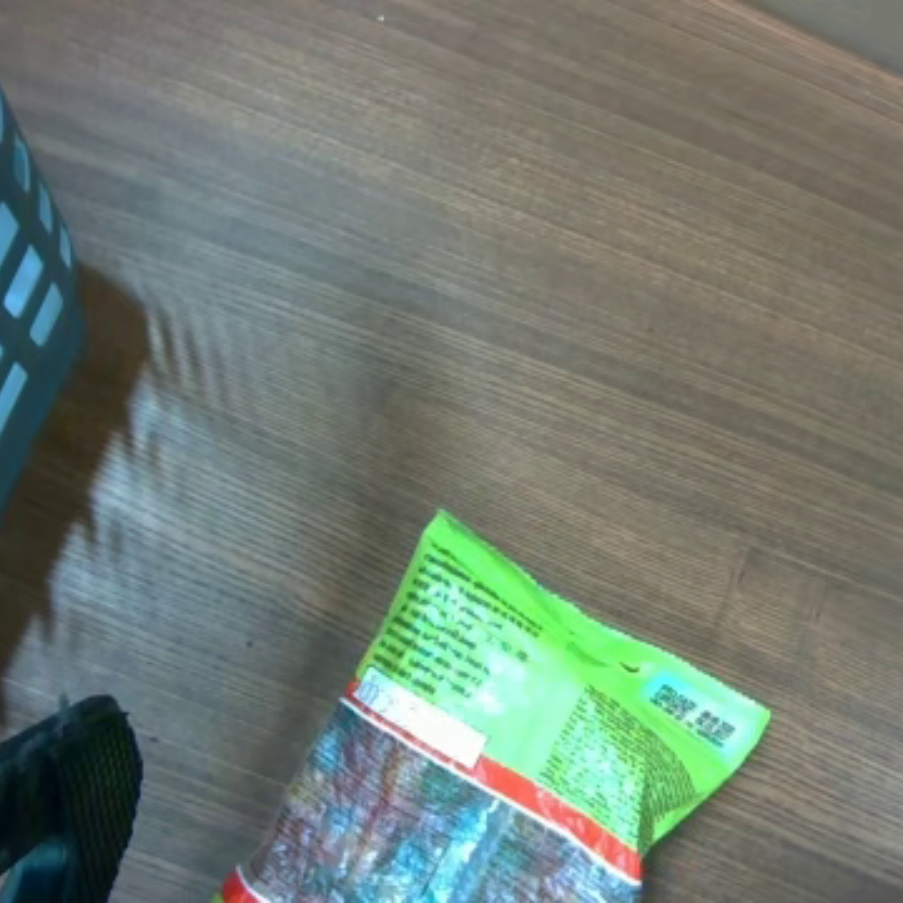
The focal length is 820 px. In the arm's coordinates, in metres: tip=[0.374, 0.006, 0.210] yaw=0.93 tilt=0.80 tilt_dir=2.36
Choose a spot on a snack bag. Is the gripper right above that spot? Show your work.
Snack bag: pixel (530, 741)
Where the gripper would land: (458, 737)
Error right in the image ≈ 0.023 m
Error up in the image ≈ -0.001 m
Image right, in the arm's axes = (cos(yaw), sin(yaw)) = (cos(0.93), sin(0.93)) = (0.598, 0.802)
Image up, in the arm's axes = (-sin(yaw), cos(yaw)) = (-0.802, 0.598)
Move = error right × image right + error up × image up = 0.023 × (0.598, 0.802) + (-0.001) × (-0.802, 0.598) = (0.015, 0.018) m
Goal = tip + move = (0.374, 0.006) + (0.015, 0.018) = (0.389, 0.024) m
Distance to move = √(0.015² + 0.018²) = 0.023 m
Lined up (within 0.02 m)? 0.023 ≥ 0.02, so no
